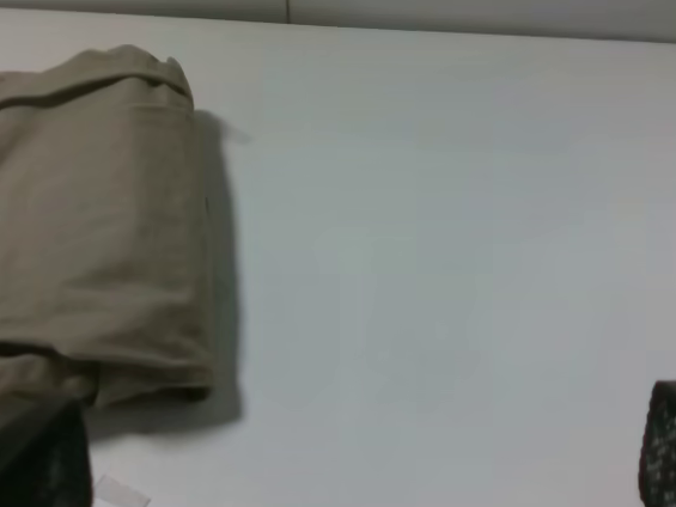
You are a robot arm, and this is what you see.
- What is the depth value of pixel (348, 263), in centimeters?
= 47.7
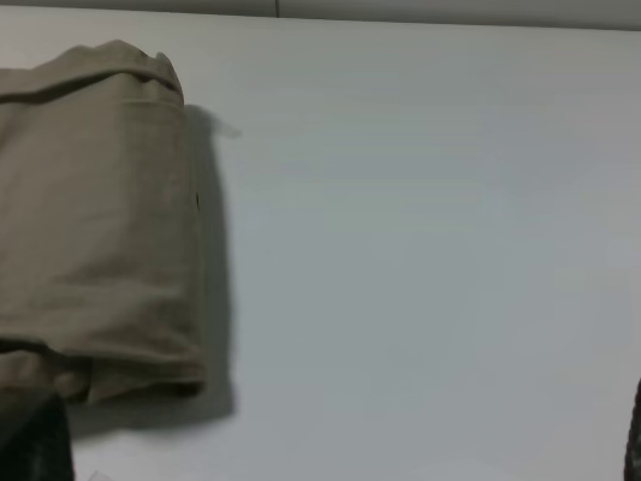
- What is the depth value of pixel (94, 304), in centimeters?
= 37.2
